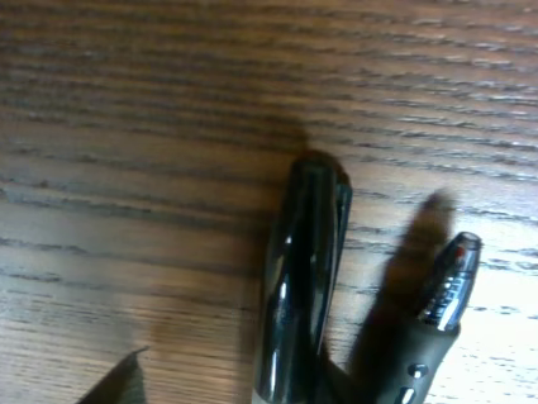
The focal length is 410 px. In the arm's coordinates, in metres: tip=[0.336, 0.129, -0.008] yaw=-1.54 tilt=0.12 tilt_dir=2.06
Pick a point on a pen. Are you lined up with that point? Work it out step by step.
Pen: pixel (305, 242)
Going straight down, the gripper lands at: (228, 365)
Offset right in the picture: about 0.013 m
Offset up in the picture: about 0.041 m
Picture right, in the arm's axes = (cos(yaw), sin(yaw)) = (cos(-1.54), sin(-1.54)) = (0.031, -1.000)
Picture up, in the arm's axes = (-sin(yaw), cos(yaw)) = (1.000, 0.031)
Move = offset right * picture right + offset up * picture up = 0.013 * (0.031, -1.000) + 0.041 * (1.000, 0.031) = (0.041, -0.012) m
New position = tip + move = (0.336, 0.129) + (0.041, -0.012) = (0.377, 0.117) m
Length of the move = sqrt(0.041^2 + (-0.012)^2) = 0.043 m
Lined up (within 0.02 m)? 0.043 >= 0.02, so no
